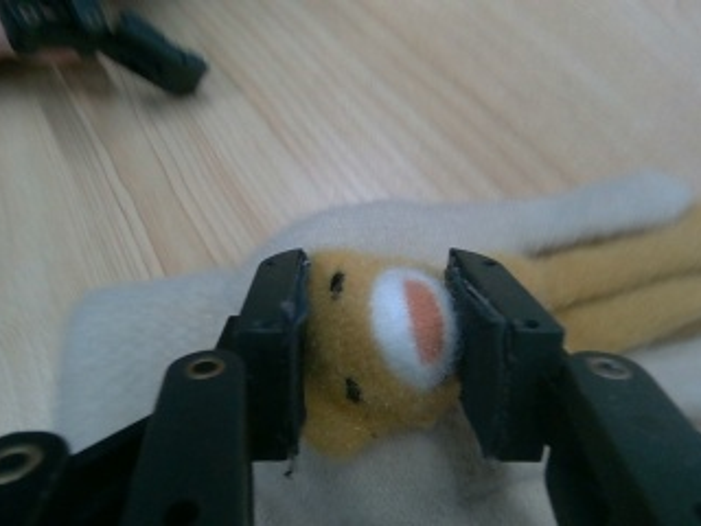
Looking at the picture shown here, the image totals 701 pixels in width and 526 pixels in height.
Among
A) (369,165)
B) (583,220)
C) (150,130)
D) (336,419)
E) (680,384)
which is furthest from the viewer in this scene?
(150,130)

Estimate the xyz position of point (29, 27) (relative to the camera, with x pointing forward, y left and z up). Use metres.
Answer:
(0.179, 0.124, 0.091)

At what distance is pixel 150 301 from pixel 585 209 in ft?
0.492

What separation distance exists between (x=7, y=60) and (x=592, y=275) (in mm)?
294

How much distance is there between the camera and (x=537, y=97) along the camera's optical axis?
0.194 metres

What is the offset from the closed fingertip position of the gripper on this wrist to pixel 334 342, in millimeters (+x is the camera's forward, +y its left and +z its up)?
(-19, 9, -9)

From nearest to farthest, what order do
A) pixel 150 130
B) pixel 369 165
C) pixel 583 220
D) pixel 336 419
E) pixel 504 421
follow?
1. pixel 504 421
2. pixel 336 419
3. pixel 583 220
4. pixel 369 165
5. pixel 150 130

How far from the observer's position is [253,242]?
0.595 feet

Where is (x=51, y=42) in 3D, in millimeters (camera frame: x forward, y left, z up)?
(185, 120, 88)

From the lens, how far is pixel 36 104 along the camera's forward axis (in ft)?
0.747

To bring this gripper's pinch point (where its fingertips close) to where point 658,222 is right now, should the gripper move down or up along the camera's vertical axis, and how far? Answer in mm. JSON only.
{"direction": "up", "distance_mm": 19}

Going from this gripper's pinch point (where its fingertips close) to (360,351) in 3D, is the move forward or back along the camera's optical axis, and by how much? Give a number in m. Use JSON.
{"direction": "back", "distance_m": 0.021}

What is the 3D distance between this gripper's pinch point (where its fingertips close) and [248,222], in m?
0.089

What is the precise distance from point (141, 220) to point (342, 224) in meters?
0.085

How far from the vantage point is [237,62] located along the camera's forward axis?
228mm

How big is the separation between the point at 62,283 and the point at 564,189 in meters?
0.191

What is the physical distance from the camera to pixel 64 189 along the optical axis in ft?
0.662

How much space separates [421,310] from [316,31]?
0.614ft

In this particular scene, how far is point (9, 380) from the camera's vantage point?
0.165 metres

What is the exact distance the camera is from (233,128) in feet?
0.688

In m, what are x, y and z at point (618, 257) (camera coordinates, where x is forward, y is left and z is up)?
(0.142, -0.079, 0.002)

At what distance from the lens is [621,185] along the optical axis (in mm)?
164

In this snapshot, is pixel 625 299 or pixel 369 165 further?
pixel 369 165

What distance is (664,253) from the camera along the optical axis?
0.463 feet

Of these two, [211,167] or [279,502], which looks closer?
[279,502]

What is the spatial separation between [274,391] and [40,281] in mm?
154

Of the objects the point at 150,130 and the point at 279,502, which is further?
the point at 150,130
